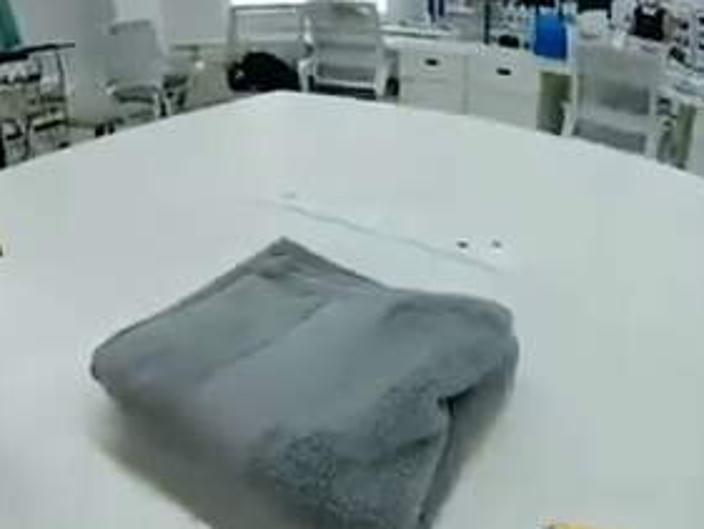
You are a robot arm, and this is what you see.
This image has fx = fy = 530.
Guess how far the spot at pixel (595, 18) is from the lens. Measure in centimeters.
271.0 centimeters.
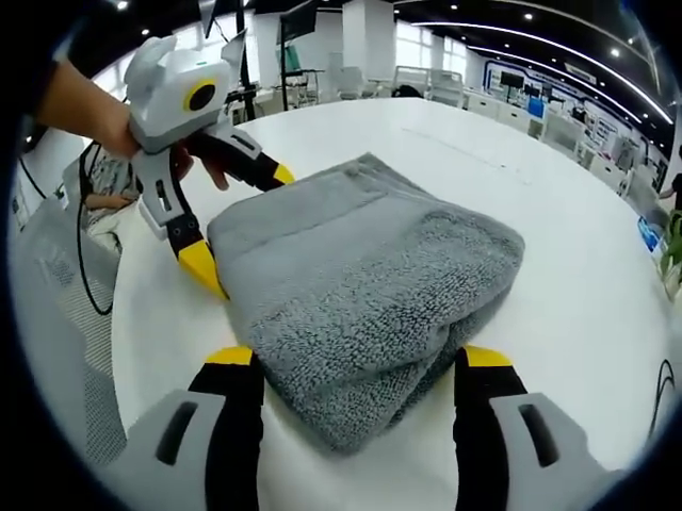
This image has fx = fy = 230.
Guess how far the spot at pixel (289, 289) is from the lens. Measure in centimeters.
11.5 centimeters.
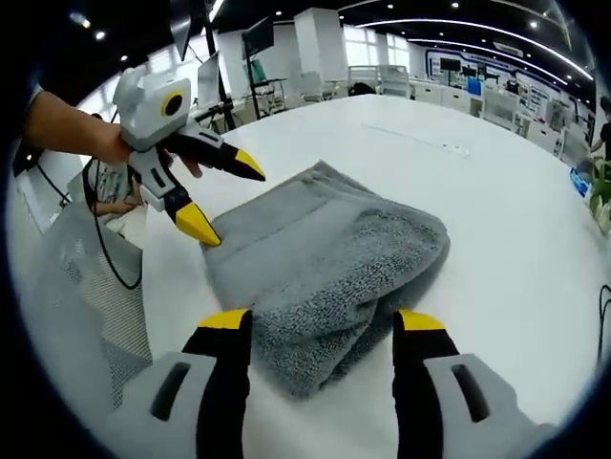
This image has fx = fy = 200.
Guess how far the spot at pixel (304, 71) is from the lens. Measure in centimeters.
352.2 centimeters.
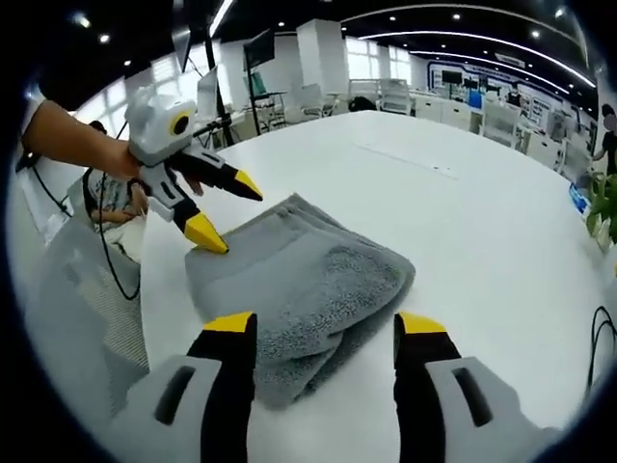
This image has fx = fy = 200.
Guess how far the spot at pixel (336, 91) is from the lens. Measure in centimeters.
366.7 centimeters.
